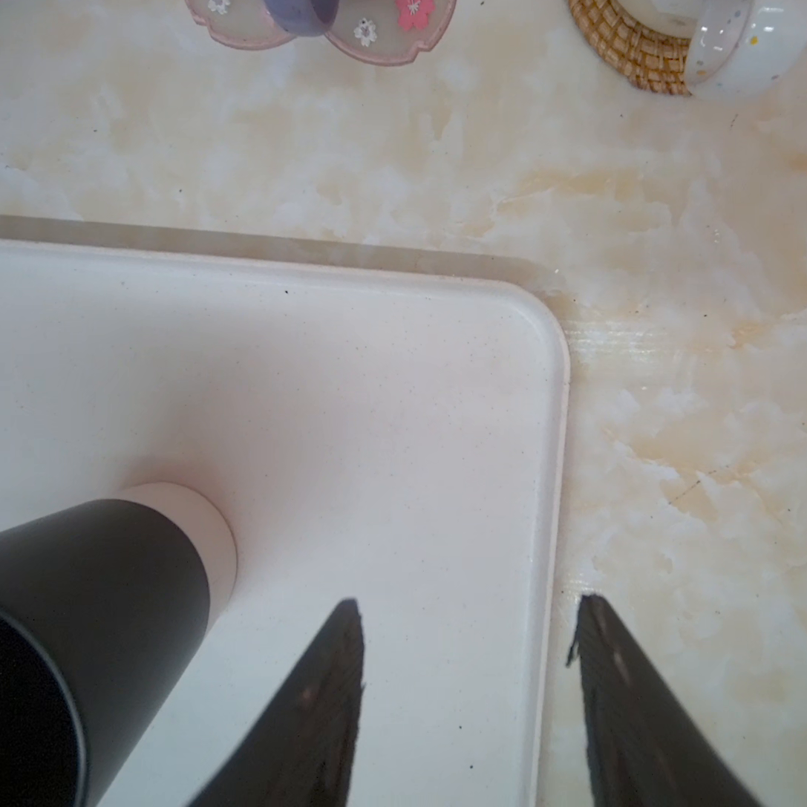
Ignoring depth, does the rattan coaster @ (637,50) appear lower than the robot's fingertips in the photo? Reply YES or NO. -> NO
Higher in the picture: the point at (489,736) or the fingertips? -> the fingertips
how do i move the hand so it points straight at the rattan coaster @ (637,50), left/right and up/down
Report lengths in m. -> 0.070 metres to the right; 0.098 metres up
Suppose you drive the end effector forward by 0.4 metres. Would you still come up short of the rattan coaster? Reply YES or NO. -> NO
